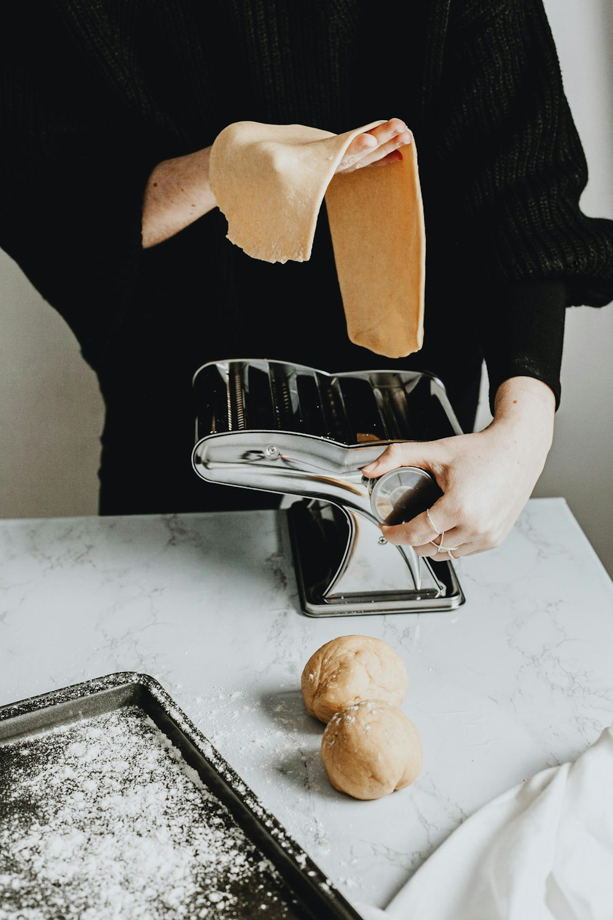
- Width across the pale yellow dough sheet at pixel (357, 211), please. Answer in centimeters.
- 12.5 cm
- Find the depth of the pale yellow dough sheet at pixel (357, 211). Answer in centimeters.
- 83.1 cm
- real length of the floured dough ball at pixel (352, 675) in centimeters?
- 7.1 cm
